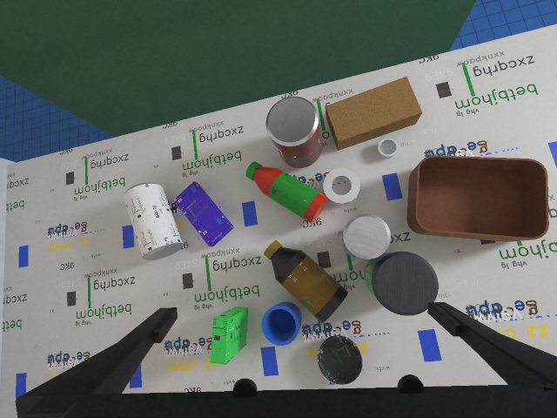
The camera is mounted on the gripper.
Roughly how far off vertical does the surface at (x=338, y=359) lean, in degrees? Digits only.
90

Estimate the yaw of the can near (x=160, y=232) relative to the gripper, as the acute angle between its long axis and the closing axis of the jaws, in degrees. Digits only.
67

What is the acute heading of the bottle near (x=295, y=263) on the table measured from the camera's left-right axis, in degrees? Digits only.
42

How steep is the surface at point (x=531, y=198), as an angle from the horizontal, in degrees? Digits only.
90

